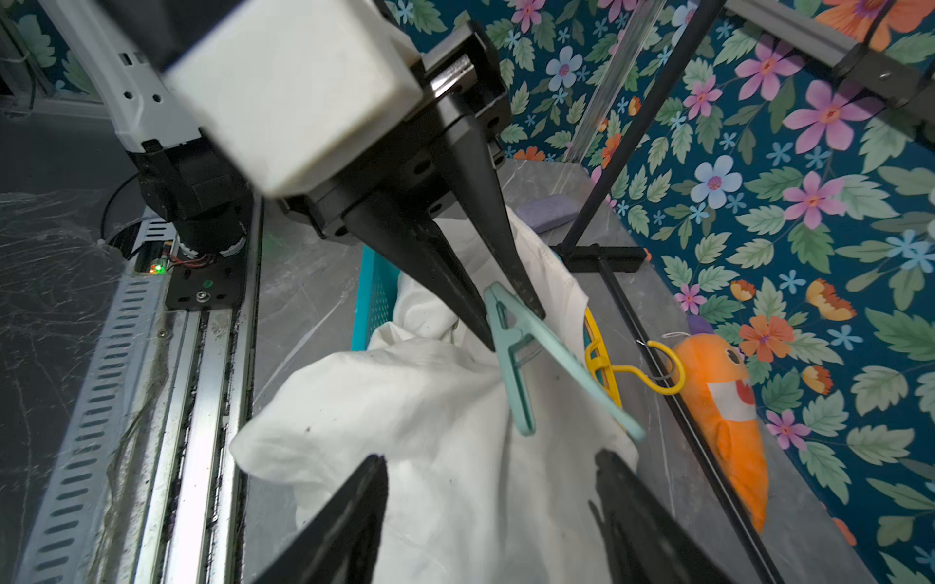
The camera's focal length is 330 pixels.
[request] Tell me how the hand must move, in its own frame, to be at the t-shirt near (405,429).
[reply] left by 5.3 centimeters, down by 9.1 centimeters, forward by 9.2 centimeters
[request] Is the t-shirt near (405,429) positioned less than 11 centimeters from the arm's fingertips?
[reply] no
